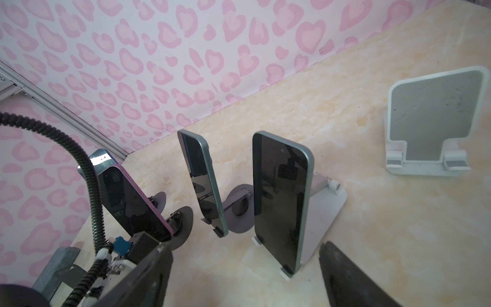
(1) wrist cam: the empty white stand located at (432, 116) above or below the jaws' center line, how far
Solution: Up: 41 mm.
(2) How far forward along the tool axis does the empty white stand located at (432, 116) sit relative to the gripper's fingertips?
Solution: About 109 mm.
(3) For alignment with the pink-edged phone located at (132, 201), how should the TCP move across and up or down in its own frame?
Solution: Left: 176 mm and down: 101 mm.
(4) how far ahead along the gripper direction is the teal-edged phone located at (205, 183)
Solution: About 124 mm.
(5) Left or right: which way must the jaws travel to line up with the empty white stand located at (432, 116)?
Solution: Right.
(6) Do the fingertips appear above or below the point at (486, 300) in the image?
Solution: Above.
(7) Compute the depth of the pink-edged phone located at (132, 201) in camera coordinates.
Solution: About 276 mm.
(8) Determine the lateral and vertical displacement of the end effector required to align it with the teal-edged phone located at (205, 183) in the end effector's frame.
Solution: Left: 48 mm and down: 46 mm.
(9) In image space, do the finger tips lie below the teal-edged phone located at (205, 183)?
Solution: Yes.
